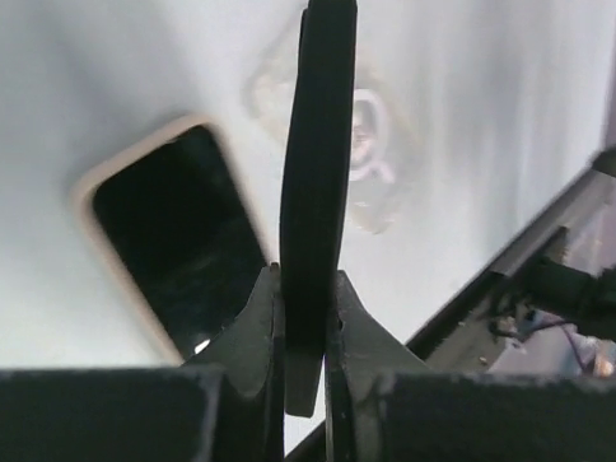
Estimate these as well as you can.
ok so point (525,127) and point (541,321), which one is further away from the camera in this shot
Point (541,321).
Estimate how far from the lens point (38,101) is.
Approx. 185 mm.
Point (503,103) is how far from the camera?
Approx. 455 mm.
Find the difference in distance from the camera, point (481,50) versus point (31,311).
Approx. 198 mm.
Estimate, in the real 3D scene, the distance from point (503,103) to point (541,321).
Approx. 337 mm.
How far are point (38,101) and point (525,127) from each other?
Approx. 458 mm.
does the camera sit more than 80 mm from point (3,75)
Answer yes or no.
Yes.
